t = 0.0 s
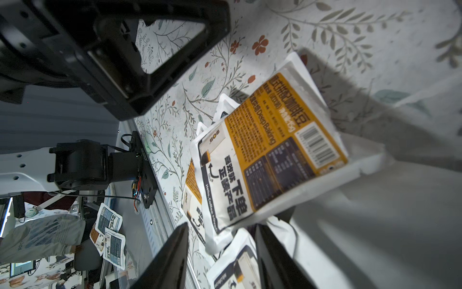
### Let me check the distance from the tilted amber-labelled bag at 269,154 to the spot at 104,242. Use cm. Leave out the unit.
69.1

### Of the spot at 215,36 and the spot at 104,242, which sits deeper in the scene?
spot at 104,242

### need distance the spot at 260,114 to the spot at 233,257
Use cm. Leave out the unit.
11.0

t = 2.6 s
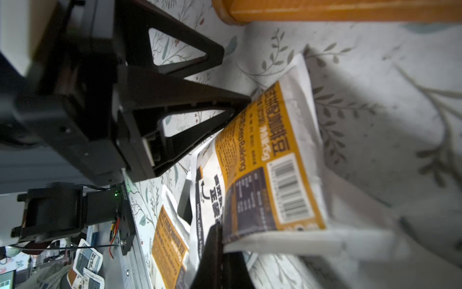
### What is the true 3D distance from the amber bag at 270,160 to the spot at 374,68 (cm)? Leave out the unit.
6.3

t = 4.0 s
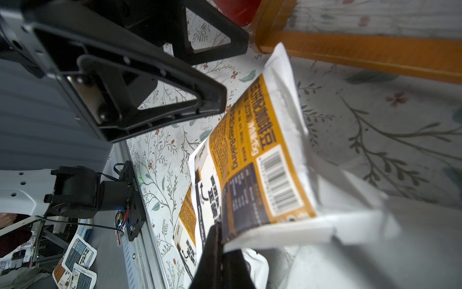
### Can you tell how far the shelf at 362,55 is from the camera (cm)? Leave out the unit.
12.1

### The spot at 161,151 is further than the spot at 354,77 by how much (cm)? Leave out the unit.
20.7

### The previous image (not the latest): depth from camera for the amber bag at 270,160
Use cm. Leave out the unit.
7.2

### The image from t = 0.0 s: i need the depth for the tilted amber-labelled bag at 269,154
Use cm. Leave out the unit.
9.6

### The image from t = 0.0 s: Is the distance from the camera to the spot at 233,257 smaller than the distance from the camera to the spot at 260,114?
No.

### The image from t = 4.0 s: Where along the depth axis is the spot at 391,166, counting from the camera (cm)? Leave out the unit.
11.5

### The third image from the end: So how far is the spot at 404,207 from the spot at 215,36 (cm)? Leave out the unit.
13.0

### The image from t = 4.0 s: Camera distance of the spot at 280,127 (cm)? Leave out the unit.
7.2

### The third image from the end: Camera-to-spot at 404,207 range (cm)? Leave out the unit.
8.5

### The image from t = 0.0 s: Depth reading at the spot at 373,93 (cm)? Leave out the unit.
9.4

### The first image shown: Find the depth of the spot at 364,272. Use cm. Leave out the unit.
9.5

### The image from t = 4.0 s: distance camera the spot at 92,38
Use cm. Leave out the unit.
6.6

